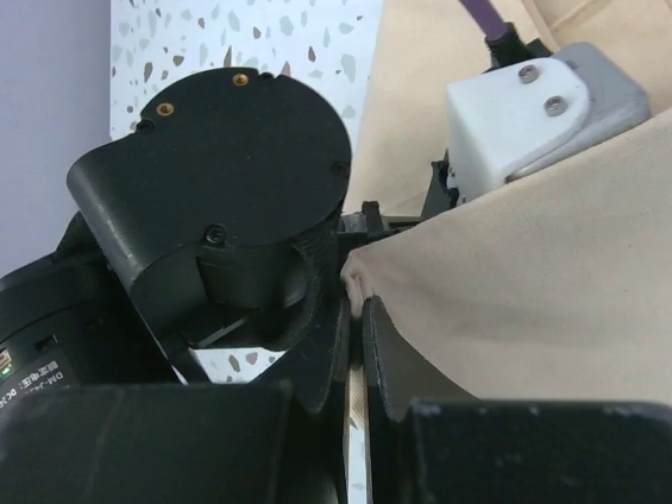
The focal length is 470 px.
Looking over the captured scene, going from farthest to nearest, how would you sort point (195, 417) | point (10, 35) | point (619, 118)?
point (10, 35)
point (619, 118)
point (195, 417)

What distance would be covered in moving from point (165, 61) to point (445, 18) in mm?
321

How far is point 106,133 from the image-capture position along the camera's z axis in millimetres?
606

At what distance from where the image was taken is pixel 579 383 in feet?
0.542

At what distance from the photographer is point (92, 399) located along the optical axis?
0.035 m

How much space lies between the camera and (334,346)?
0.325 feet

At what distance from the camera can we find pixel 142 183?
0.108 meters

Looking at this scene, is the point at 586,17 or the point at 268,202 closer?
the point at 268,202

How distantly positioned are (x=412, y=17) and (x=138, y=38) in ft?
1.134

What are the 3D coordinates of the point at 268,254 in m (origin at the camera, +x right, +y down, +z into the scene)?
(-0.016, 0.001, 0.111)

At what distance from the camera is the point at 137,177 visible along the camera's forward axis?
0.109 meters

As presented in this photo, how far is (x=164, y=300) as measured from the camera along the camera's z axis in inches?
4.68

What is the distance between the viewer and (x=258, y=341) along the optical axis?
0.182m

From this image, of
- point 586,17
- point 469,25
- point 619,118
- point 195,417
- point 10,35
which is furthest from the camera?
point 10,35

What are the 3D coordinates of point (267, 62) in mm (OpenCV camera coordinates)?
(-60, -165, 409)

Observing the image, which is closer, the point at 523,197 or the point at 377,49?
the point at 523,197

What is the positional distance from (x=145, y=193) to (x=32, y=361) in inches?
3.27

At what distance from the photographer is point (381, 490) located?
6.2cm

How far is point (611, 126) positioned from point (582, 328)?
73 mm

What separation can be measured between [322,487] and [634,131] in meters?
0.124

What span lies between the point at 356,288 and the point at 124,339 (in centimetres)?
8.2

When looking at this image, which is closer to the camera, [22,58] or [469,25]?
[469,25]

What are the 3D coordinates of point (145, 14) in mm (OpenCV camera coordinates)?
(-202, -253, 503)
